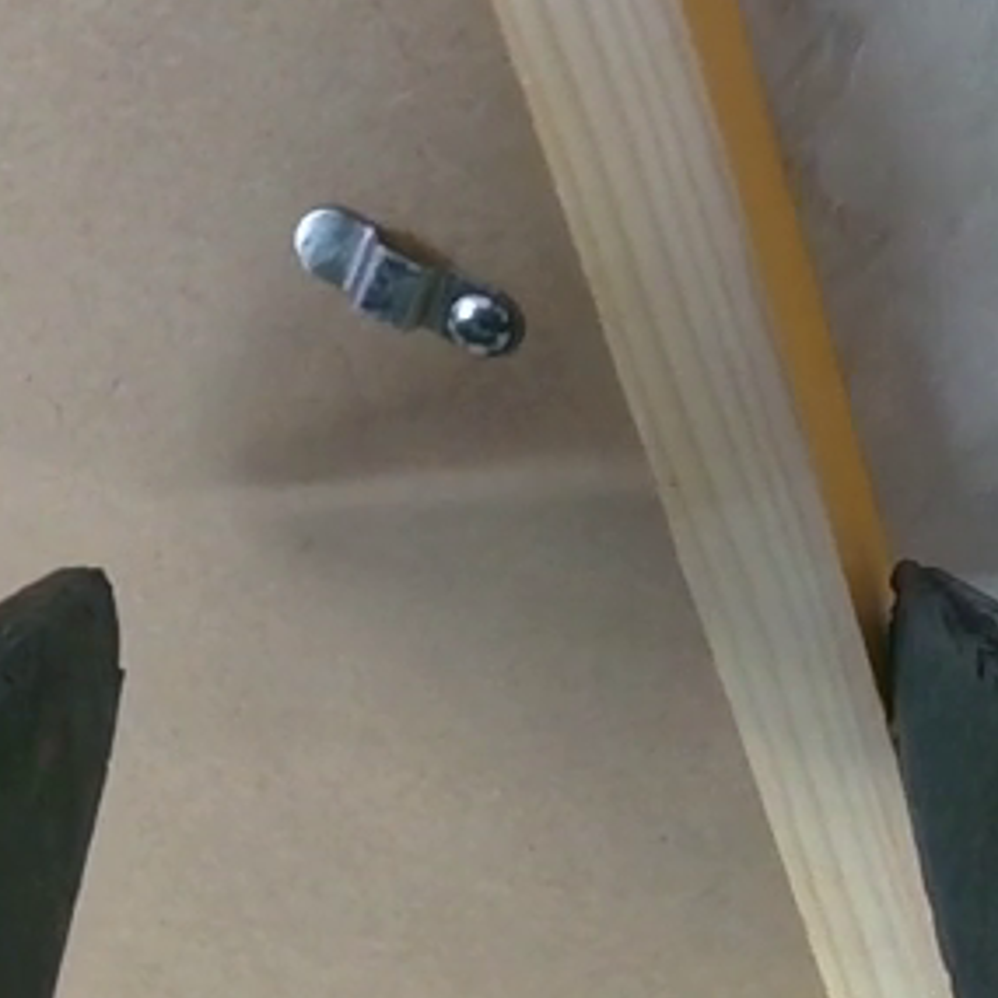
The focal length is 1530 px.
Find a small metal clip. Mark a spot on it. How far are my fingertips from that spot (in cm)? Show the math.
Where the fingertips would meet: at (495, 609), depth ~ 14.8 cm
Small metal clip: at (397, 285), depth ~ 14.9 cm
Forward = object depth - fingertip depth = 14.9 - 14.8 = 0.1 cm
Right of the fingertips ~ -1.0 cm
Down from the fingertips ~ -3.1 cm
Total distance = sqrt(forward**2 + right**2 + down**2) = sqrt(0.1**2 + (-1.0)**2 + (-3.1)**2) = 3.3 cm
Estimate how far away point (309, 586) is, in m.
0.18
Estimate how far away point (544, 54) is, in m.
0.13
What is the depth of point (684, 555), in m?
0.14
